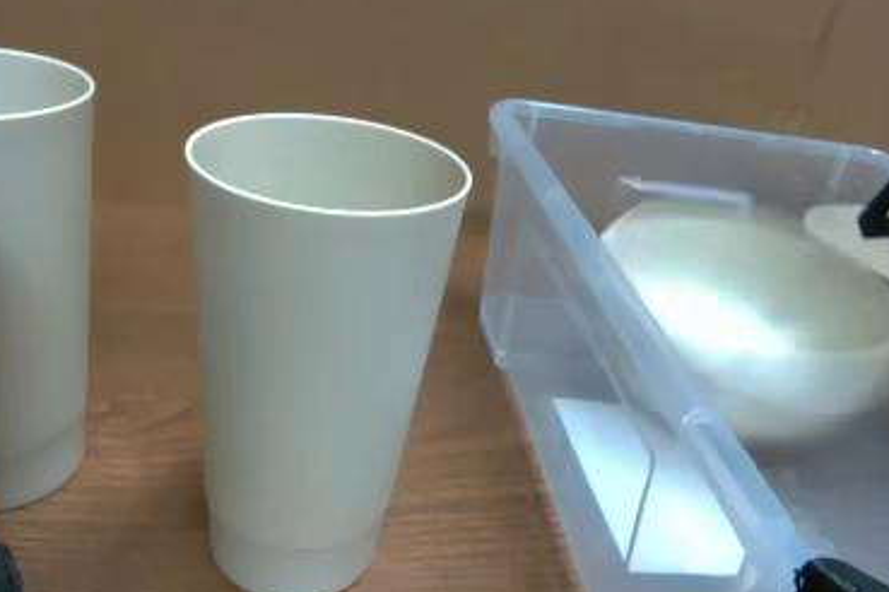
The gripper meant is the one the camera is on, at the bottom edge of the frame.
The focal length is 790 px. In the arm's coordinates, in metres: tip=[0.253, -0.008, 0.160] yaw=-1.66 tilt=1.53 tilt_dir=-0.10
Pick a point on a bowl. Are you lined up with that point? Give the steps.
Bowl: pixel (760, 318)
Spot straight below the gripper: below the picture
Offset right in the picture ~ 0.221 m
Offset up in the picture ~ 0.323 m
Picture right, in the arm's axes = (cos(yaw), sin(yaw)) = (cos(-1.66), sin(-1.66)) = (-0.089, -0.996)
Picture up, in the arm's axes = (-sin(yaw), cos(yaw)) = (0.996, -0.089)
Move = offset right * picture right + offset up * picture up = 0.221 * (-0.089, -0.996) + 0.323 * (0.996, -0.089) = (0.302, -0.249) m
New position = tip + move = (0.253, -0.008) + (0.302, -0.249) = (0.555, -0.257) m
Length of the move = sqrt(0.302**2 + (-0.249)**2) = 0.391 m
Lined up (within 0.02 m)? 0.391 >= 0.02, so no
